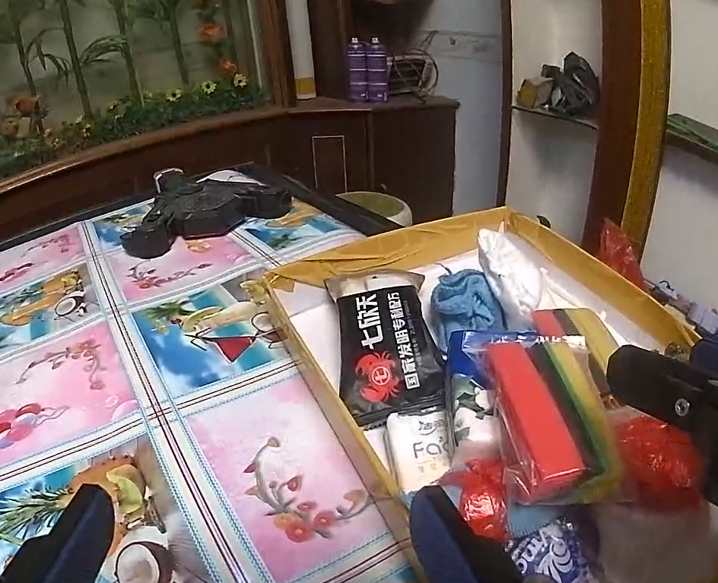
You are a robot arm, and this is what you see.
The distance between the lens and the surface at (37,168) is 3.3 feet.
The estimated depth of the surface at (452,389) from the camera is 0.7 feet.
The camera is separated from the surface at (200,158) by 4.2 feet.
Comparing the surface at (566,142) with the surface at (15,505), the nearer to the camera is the surface at (15,505).
